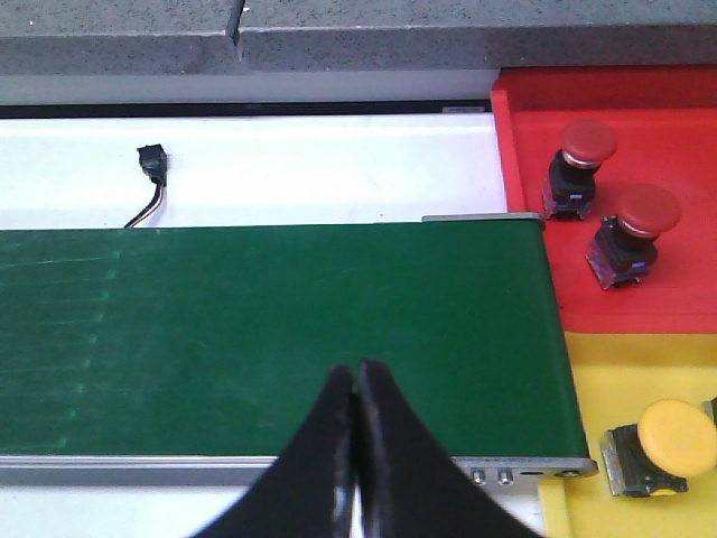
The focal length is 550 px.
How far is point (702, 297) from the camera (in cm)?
39.1
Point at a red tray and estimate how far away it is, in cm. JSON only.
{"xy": [661, 109], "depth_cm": 49.1}
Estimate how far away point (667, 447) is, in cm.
26.9
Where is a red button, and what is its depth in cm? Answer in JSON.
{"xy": [588, 140], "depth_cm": 37.8}
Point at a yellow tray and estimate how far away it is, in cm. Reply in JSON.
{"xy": [623, 372], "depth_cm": 36.6}
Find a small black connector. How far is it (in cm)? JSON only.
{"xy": [152, 157], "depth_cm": 47.9}
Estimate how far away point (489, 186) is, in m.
0.463
